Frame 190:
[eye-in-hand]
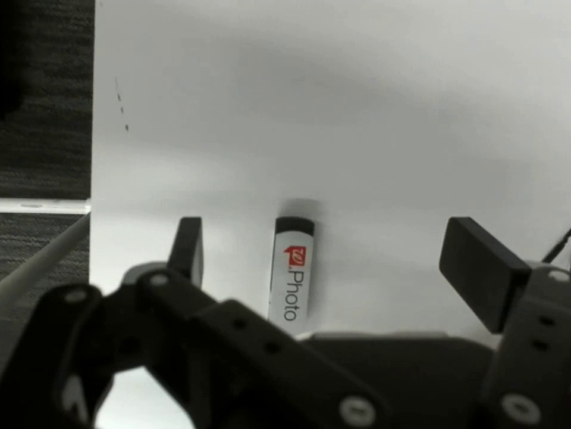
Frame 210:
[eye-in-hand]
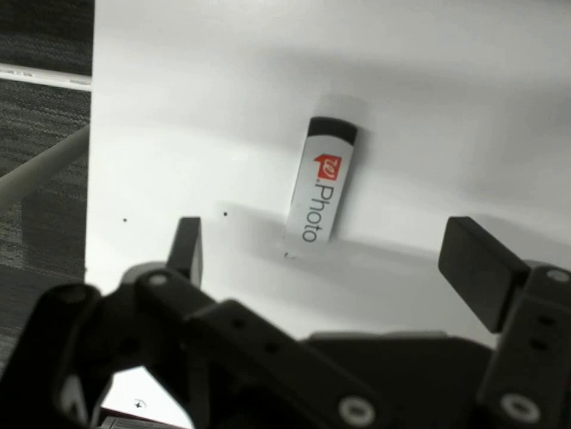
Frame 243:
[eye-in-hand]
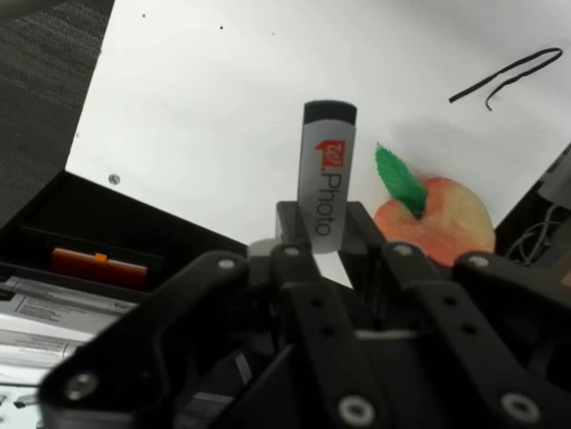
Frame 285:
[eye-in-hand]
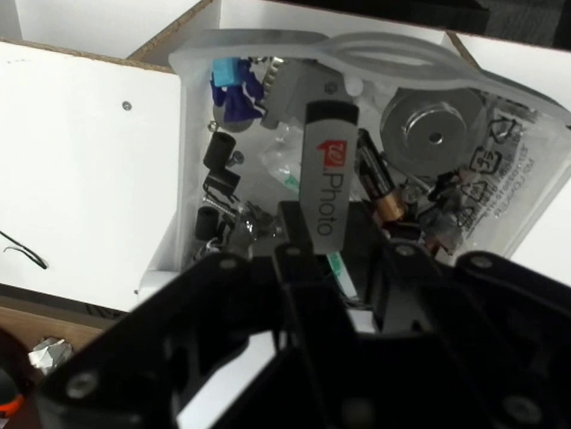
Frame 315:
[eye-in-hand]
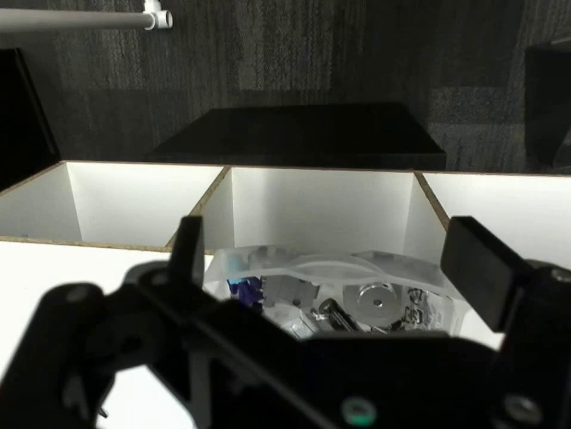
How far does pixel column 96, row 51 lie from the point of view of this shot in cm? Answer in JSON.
{"answer_cm": 116.6}
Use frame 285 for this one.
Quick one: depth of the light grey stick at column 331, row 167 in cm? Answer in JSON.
{"answer_cm": 16.0}
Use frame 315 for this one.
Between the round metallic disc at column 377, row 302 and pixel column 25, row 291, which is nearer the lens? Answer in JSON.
{"answer": "round metallic disc at column 377, row 302"}
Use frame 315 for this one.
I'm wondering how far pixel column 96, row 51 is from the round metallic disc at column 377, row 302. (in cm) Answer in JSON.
{"answer_cm": 117.2}
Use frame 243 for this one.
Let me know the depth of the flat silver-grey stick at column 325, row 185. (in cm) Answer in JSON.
{"answer_cm": 16.0}
